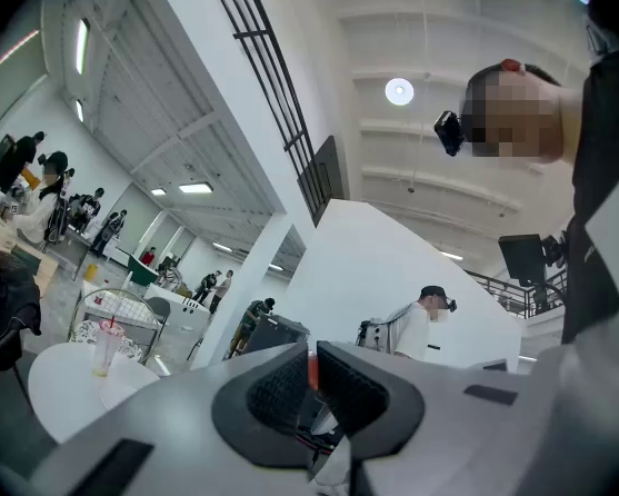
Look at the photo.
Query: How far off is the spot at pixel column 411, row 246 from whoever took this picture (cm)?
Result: 259.8 cm
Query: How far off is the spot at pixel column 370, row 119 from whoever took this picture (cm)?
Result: 367.3 cm
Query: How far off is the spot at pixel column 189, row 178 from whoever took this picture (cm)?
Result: 289.9 cm
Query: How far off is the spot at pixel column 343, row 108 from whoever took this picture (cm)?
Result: 298.0 cm
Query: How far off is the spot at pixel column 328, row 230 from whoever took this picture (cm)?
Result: 313.4 cm
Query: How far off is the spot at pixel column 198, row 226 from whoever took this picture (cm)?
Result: 515.9 cm
